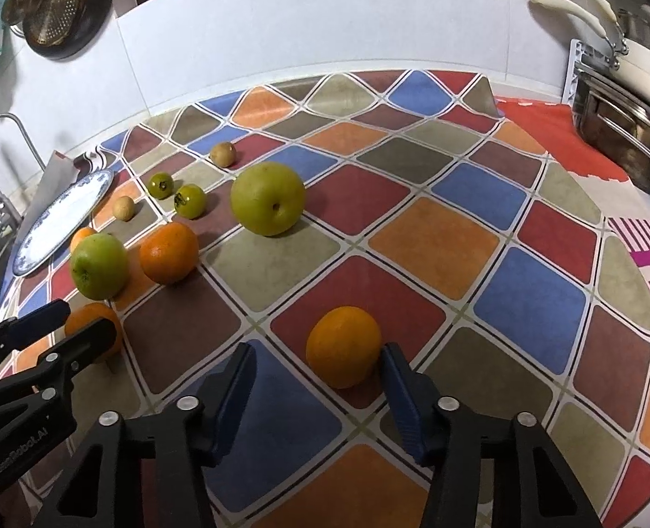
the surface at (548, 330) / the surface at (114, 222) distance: 38 centimeters
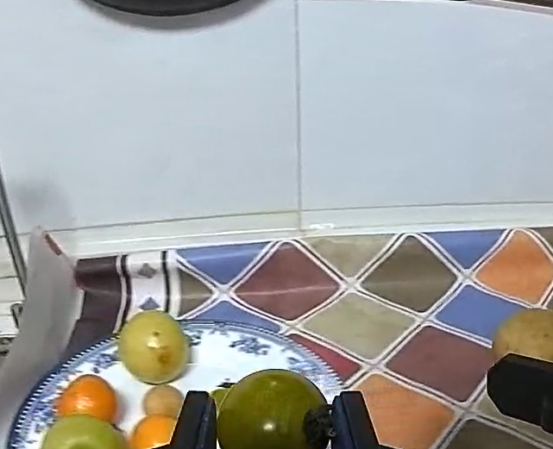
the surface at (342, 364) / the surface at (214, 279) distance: 14 centimeters
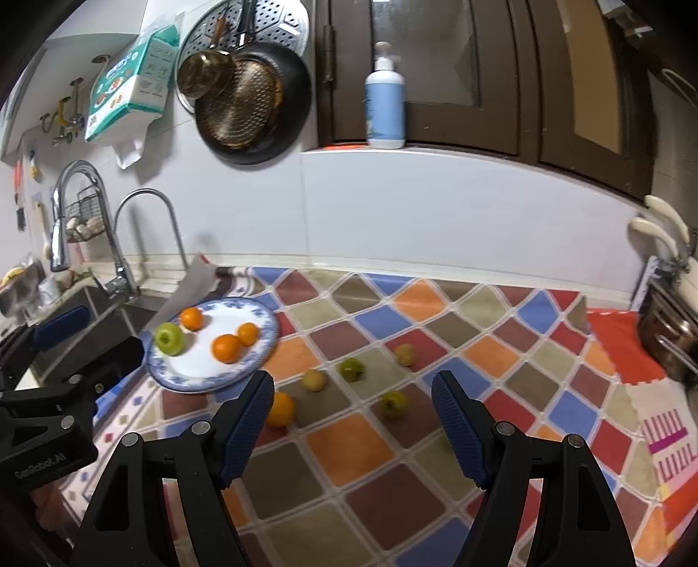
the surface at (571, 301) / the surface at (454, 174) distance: 31 centimeters
